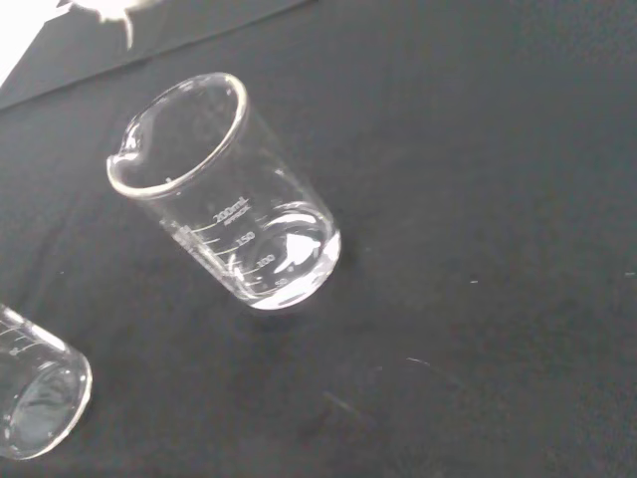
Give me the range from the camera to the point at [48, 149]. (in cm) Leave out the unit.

51.9

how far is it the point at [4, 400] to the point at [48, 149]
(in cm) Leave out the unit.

29.0

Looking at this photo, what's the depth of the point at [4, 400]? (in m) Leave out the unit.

0.287

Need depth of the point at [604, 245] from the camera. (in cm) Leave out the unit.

24.3

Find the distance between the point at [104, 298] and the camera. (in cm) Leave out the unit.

36.5

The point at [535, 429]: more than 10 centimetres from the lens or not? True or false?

true

